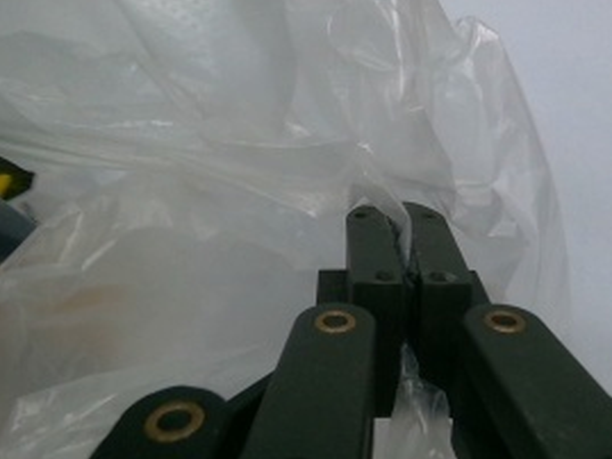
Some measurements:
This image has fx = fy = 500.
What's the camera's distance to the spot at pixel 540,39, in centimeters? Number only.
18.9
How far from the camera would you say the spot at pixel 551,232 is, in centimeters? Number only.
13.9
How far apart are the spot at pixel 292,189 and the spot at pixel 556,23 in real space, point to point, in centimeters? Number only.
13.6
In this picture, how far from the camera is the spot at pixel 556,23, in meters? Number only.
0.194
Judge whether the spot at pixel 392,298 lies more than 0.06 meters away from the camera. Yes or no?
Yes
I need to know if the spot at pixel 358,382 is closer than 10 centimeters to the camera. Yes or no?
Yes
